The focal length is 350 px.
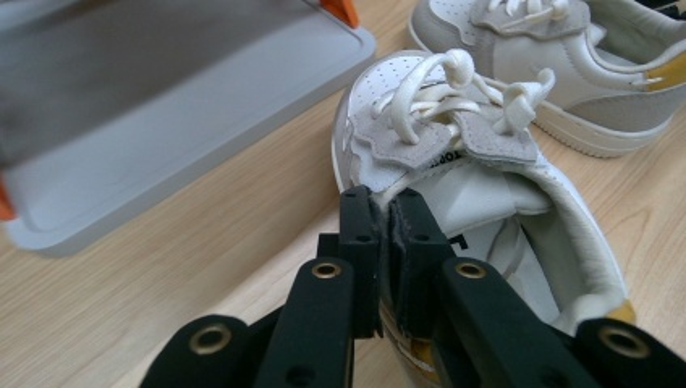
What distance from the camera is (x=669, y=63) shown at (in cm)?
15.8

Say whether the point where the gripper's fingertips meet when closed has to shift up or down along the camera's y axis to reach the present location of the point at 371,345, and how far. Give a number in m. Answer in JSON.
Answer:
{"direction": "down", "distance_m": 0.060}

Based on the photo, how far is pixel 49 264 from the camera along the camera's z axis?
17.9 cm

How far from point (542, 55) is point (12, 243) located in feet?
0.975

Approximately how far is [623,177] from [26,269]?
32.6 centimetres

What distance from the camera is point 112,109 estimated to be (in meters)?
0.223

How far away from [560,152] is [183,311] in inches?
8.82

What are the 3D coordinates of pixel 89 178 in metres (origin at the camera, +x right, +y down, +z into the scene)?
(-0.142, -0.009, 0.196)

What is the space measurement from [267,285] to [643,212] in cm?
20.1

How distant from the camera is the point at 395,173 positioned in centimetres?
9.5

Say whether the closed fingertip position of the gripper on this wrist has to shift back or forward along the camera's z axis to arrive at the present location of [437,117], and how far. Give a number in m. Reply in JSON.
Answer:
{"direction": "back", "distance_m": 0.020}

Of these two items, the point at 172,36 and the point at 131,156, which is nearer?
the point at 131,156

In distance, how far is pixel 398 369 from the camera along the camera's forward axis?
151mm

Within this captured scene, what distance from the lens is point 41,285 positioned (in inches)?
6.84

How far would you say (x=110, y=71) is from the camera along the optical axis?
0.791ft

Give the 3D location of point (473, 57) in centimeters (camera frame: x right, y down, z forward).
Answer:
(7.8, -8.2, 20.9)

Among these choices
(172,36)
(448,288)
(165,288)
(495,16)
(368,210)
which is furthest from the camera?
(172,36)

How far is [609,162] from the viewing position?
204 mm

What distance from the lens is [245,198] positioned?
0.197 metres

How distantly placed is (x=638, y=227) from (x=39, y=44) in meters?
0.407

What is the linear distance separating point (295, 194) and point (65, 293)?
123mm

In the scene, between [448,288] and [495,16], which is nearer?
[448,288]

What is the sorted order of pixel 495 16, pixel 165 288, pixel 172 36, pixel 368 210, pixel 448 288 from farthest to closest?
pixel 172 36 > pixel 495 16 > pixel 165 288 > pixel 368 210 > pixel 448 288

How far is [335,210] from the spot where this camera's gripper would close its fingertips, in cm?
7.8

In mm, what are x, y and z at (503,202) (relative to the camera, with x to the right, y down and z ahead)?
(41, 2, 89)

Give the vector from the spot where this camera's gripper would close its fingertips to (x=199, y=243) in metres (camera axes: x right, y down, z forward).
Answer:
(-0.085, 0.018, 0.070)
